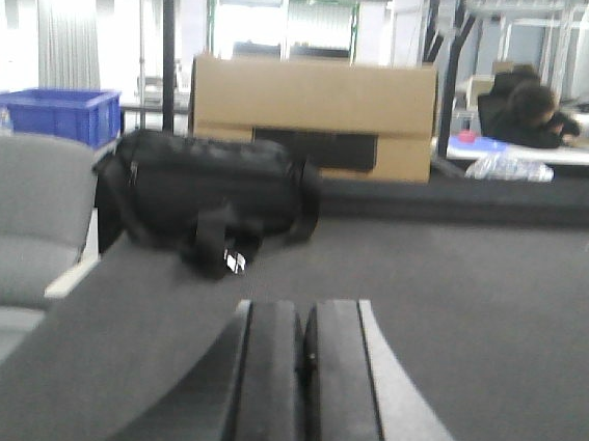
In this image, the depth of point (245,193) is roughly 81.4 centimetres.
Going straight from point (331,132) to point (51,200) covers 67.4 centimetres.
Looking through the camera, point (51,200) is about 117.5 centimetres away.
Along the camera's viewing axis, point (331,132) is 94.5 centimetres out.
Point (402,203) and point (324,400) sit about 90.0 centimetres from each other.
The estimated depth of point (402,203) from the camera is 96.1 centimetres.
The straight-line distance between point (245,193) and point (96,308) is 30.1 centimetres.
